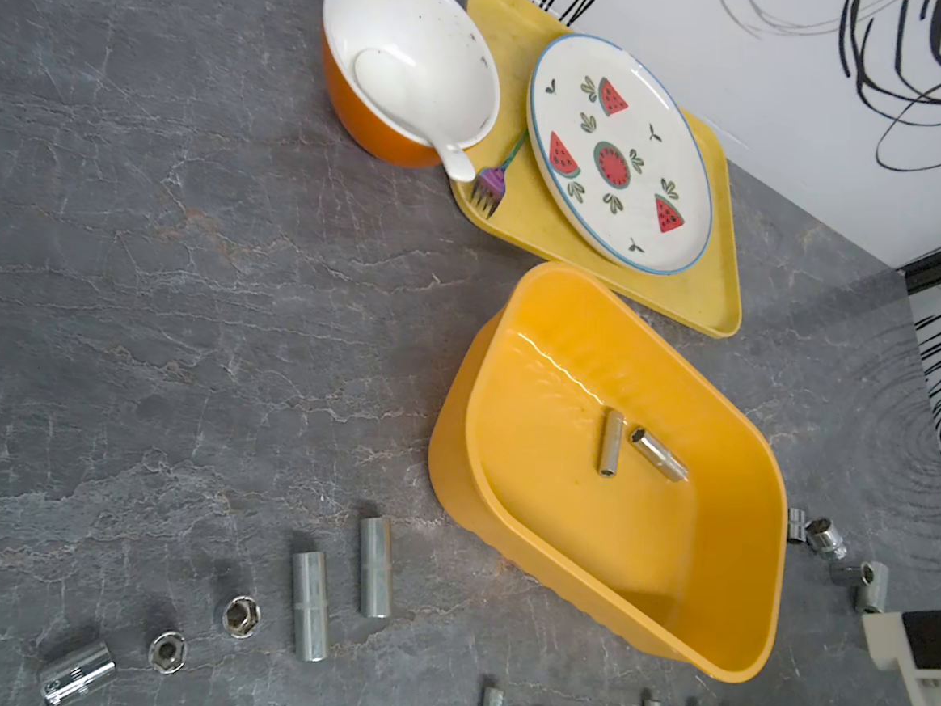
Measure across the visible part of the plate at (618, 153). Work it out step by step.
Physical size: about 20.5 cm
Edge pixels: (559, 39), (676, 273)
Size in the image = sqrt((676 - 559)^2 + (273 - 39)^2) = 262 px
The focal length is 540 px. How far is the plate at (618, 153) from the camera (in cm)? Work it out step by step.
Distance = focal length * physical size / size in the image = 540 * 20.5 / 262 = 42.3 cm
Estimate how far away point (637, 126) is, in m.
0.488
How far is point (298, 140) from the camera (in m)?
0.336
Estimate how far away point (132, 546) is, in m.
0.247
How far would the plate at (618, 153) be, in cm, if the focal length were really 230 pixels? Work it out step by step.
Distance = focal length * physical size / size in the image = 230 * 20.5 / 262 = 18.0 cm
